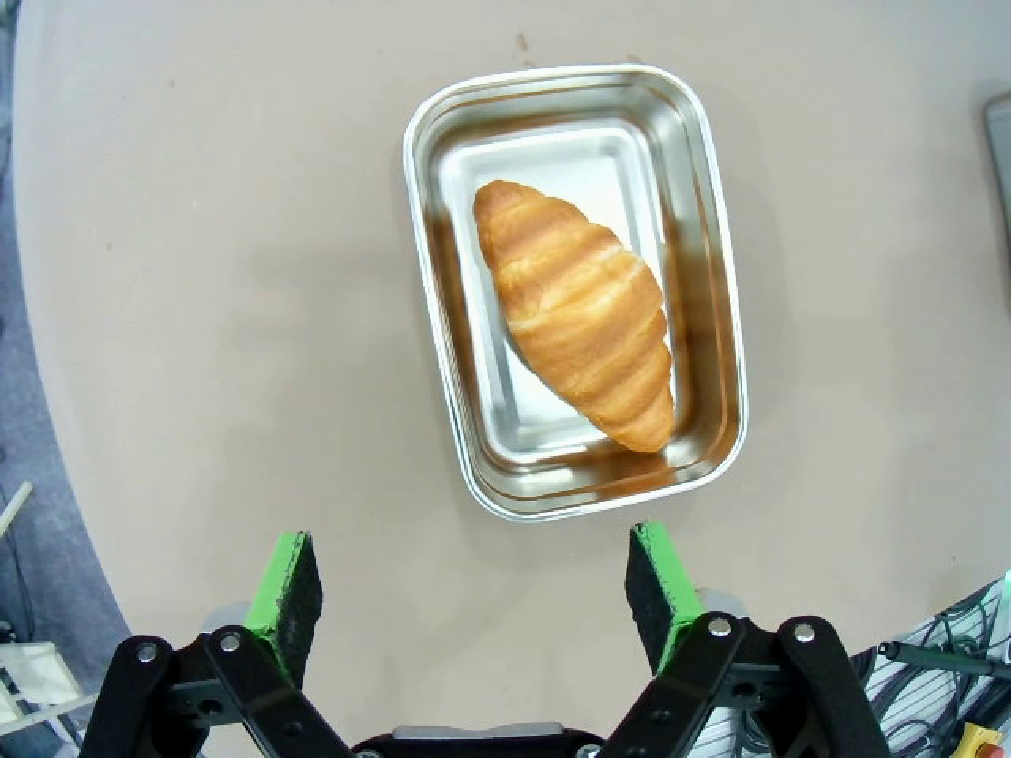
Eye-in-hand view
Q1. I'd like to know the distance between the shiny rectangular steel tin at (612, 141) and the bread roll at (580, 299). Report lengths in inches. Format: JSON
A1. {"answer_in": 3.5}

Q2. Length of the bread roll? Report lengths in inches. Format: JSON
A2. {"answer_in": 5.7}

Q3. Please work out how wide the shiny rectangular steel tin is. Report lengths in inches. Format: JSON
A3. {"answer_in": 5.5}

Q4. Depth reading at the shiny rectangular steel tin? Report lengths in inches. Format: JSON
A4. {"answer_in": 10.5}

